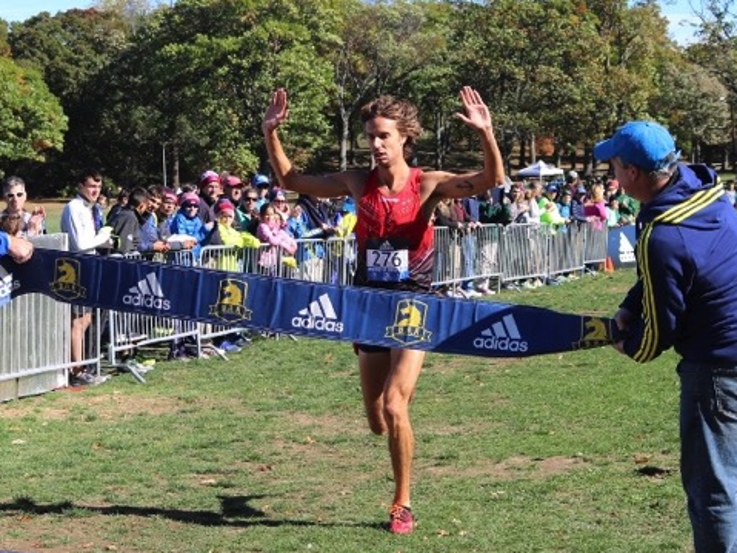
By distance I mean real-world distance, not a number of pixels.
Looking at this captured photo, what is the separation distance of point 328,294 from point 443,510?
1946 mm

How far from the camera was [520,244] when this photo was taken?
88.5ft

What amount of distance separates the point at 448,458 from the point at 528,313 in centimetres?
376

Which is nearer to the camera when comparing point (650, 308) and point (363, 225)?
point (650, 308)

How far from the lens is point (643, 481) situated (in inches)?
358

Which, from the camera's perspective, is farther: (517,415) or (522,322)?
(517,415)

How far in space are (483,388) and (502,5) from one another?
60989 millimetres

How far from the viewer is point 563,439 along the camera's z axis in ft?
35.5

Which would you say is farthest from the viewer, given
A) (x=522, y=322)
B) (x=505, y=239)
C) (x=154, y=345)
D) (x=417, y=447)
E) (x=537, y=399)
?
(x=505, y=239)

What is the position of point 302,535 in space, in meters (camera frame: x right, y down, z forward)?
(-0.37, 1.46, 7.73)

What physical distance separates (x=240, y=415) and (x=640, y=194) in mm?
7389

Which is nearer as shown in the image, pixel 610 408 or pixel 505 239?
pixel 610 408

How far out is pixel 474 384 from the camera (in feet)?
46.5

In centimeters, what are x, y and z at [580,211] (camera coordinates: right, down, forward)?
(508, -155, 3315)

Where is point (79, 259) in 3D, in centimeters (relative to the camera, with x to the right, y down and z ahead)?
(-155, -9, 731)

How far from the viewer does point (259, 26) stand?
7638cm

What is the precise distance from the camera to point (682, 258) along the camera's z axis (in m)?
5.30

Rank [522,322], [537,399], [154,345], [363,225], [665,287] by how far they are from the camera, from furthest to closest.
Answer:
[154,345]
[537,399]
[363,225]
[522,322]
[665,287]

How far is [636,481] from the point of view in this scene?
912 cm

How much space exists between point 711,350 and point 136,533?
151 inches

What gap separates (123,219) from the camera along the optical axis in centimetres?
1649

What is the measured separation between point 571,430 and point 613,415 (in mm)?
780

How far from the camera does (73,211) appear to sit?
574 inches
